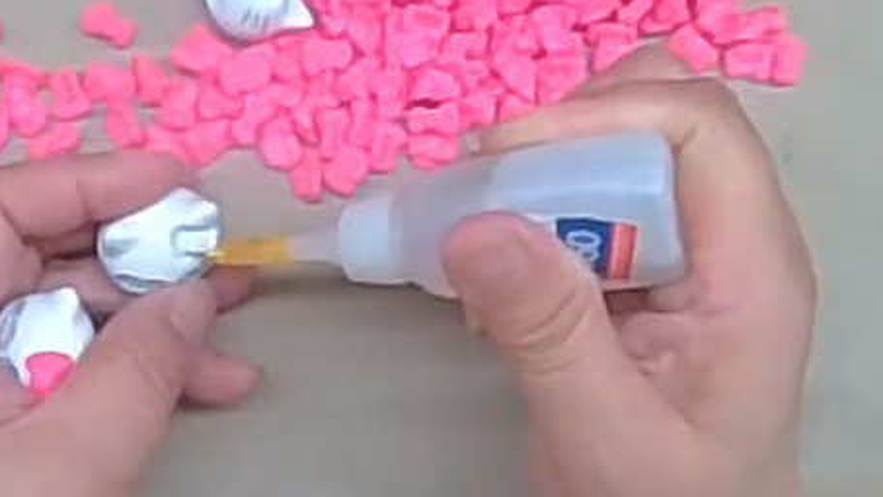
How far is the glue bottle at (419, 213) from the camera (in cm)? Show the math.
Opposite edges: (218, 250), (683, 241)
True size: about 8.8 cm
Size in pixels = sqrt((683 - 218)^2 + (250 - 241)^2) = 465 px
Focal length: about 1470 px
Distance = focal length * true size / size in pixels = 1470 * 8.8 / 465 = 27.8 cm
